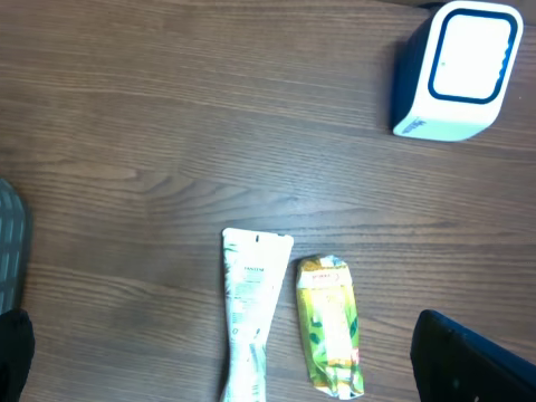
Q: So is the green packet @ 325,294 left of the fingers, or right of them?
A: right
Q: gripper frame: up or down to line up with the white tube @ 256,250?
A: down
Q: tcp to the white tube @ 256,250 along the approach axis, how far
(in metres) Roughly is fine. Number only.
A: 0.26
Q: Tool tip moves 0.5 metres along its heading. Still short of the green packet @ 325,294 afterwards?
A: nope
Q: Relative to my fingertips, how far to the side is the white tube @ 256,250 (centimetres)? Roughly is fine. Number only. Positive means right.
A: +4
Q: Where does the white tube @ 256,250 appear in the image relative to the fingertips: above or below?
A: above
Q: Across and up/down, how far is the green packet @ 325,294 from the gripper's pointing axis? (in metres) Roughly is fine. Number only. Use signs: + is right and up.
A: +0.11, -0.17
